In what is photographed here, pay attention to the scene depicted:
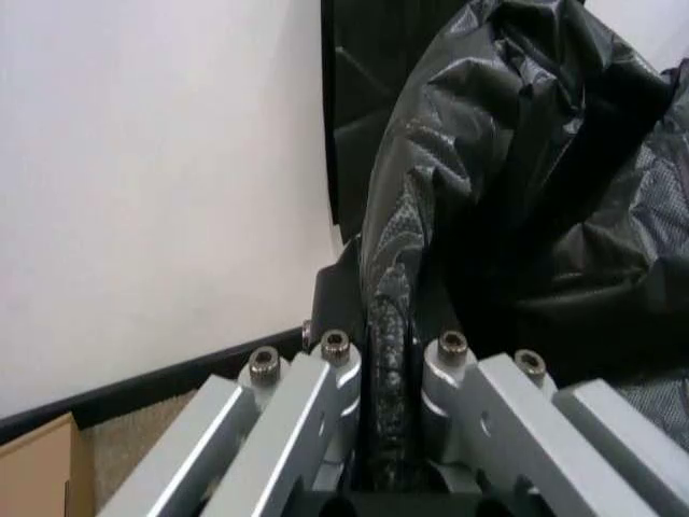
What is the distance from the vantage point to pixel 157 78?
34.2 cm

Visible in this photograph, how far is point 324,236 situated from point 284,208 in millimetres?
70

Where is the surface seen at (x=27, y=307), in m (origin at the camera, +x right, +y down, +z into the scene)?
(-0.373, 0.041, 0.408)

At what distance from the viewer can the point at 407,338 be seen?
97 mm

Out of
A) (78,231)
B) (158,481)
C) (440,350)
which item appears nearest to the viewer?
(158,481)

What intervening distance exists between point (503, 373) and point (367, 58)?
0.340 meters

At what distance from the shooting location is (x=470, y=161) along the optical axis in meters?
0.119

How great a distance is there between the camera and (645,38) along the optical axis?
499 mm

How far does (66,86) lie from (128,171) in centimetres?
7.6

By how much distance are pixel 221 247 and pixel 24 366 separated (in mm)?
277

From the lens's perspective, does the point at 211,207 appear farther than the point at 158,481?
Yes

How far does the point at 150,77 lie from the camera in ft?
1.113

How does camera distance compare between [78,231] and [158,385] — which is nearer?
[78,231]

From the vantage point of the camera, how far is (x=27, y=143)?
0.333m

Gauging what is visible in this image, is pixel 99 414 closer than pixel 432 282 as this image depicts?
No

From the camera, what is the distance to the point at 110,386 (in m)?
0.505

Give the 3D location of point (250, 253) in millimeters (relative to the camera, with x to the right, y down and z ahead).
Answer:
(-124, -7, 470)

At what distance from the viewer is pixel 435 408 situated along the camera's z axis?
8.8 centimetres

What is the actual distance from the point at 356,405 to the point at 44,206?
42.4 centimetres

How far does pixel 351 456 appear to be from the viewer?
0.094 metres

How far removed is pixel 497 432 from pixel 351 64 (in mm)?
339

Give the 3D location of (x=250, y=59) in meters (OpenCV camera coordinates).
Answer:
(-0.096, -0.156, 0.360)

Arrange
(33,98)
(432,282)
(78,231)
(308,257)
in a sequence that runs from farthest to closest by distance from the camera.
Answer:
(308,257) → (78,231) → (33,98) → (432,282)
